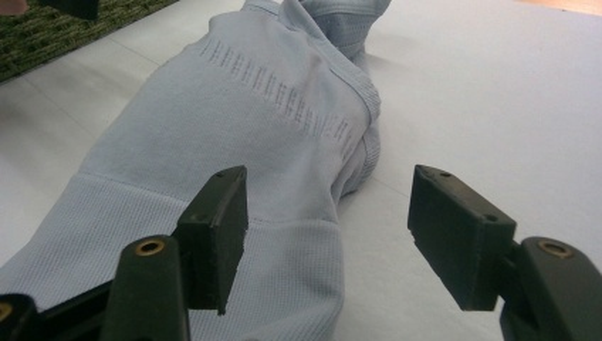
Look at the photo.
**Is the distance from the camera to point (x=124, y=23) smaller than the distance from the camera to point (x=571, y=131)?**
no

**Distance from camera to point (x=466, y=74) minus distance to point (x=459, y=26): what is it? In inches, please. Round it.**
about -2 inches

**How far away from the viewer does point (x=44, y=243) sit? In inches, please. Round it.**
about 6 inches

